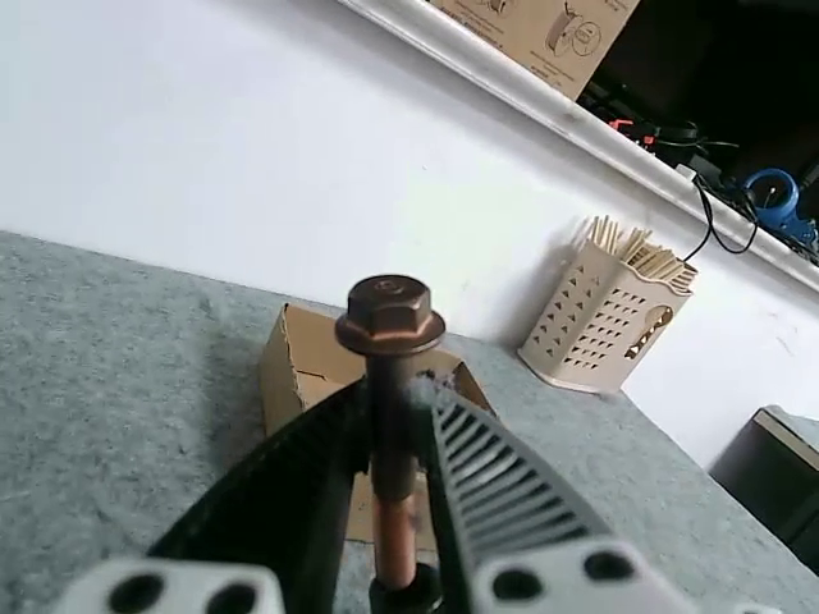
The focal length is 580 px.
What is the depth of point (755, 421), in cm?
112.3
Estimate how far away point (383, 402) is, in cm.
11.7
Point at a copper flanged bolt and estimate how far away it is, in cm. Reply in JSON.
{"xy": [390, 322], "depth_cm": 10.8}
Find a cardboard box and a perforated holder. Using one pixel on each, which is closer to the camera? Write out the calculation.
Cardboard box: pixel (302, 342), depth ≈ 41.3 cm
Perforated holder: pixel (607, 314), depth ≈ 65.8 cm
Compare the depths: 41.3 < 65.8
Closer: cardboard box
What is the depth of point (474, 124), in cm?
54.1
